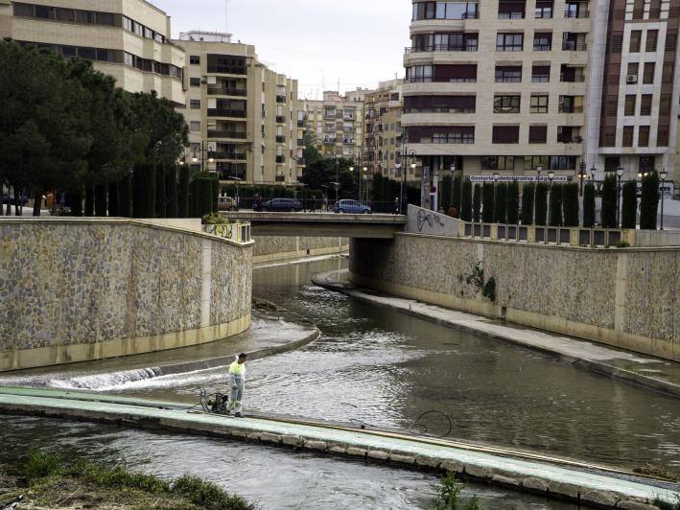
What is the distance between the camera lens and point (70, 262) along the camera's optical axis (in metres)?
28.7

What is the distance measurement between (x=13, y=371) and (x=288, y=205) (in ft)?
131

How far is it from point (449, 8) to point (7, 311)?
52.9 metres

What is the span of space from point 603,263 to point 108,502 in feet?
93.7

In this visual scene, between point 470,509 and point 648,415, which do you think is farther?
point 648,415

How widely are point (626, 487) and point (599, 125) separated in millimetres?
57773

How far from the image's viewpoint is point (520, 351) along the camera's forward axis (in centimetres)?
3730

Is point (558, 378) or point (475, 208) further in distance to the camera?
point (475, 208)

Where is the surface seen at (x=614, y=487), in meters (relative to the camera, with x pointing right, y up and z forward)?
(5.51, -4.67, 16.67)

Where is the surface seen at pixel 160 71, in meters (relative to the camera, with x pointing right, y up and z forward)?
(-14.74, 15.10, 68.16)

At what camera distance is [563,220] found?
154 ft

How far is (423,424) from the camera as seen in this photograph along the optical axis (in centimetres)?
2402

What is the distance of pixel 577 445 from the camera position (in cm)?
2237

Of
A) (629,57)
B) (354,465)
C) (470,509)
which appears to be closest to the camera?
(470,509)

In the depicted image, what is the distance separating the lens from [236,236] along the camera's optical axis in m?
40.5

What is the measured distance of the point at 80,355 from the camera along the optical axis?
2902cm

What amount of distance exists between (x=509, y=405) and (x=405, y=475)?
385 inches

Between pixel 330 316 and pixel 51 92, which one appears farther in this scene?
pixel 330 316

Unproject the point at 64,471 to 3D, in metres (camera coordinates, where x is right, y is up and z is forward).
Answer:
(-5.62, -4.41, 16.91)

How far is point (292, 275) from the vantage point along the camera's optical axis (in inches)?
2913

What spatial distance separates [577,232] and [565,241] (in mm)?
1370

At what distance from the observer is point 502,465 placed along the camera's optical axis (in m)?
18.0

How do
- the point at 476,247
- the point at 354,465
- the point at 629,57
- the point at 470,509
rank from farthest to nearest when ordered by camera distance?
the point at 629,57 → the point at 476,247 → the point at 354,465 → the point at 470,509
